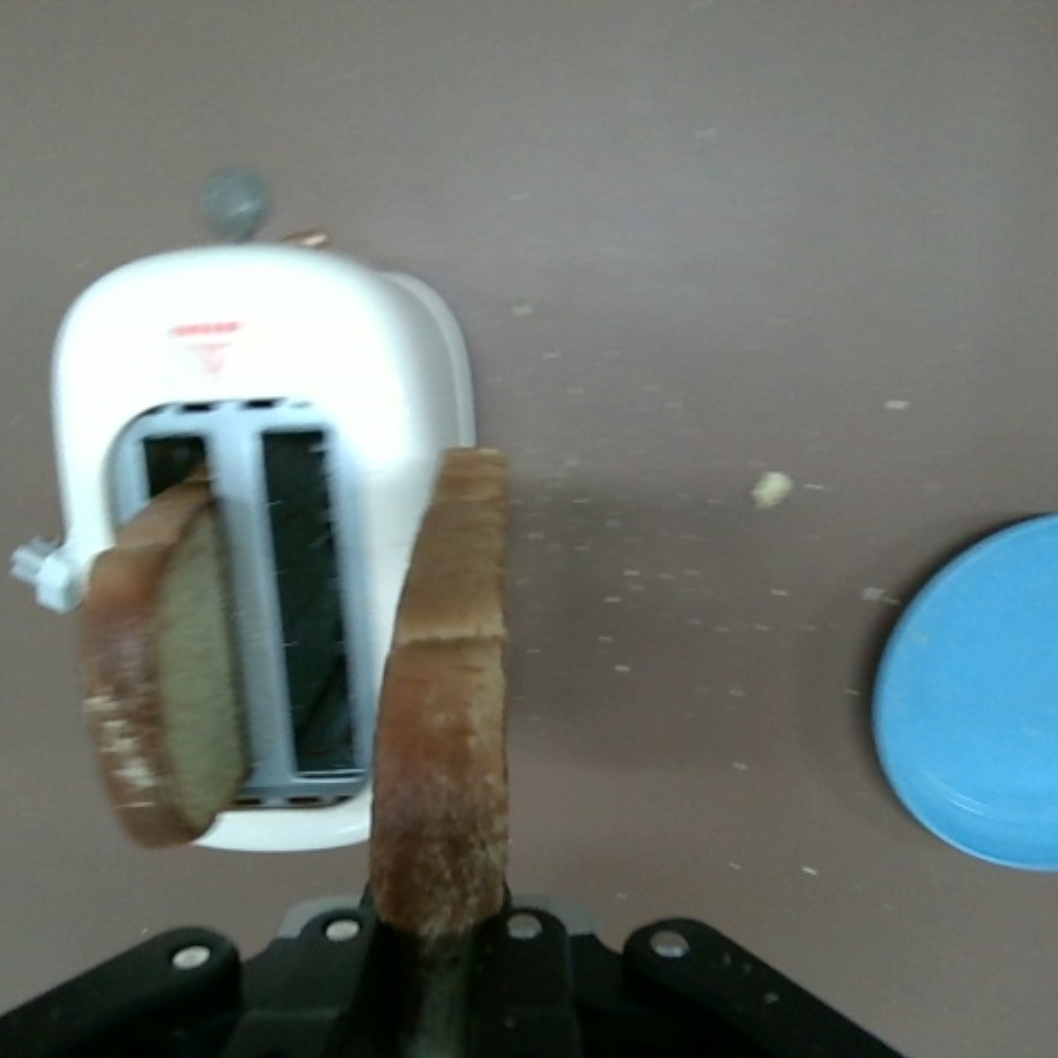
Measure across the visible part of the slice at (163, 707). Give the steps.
Physical size ≈ 10.5 cm
Endpoints: (140, 512), (180, 842)
Apparent size = √((180 − 140)² + (842 − 512)²) = 332 px
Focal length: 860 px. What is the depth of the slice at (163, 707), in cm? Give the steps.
Distance from the camera = focal length × physical size / apparent size = 860 × 10.5 / 332 = 27.2 cm
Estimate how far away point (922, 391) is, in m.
0.43
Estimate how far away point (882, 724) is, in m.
0.45
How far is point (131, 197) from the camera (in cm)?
42.4
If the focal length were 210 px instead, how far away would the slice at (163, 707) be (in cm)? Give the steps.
Distance from the camera = focal length × physical size / apparent size = 210 × 10.5 / 332 = 6.6 cm
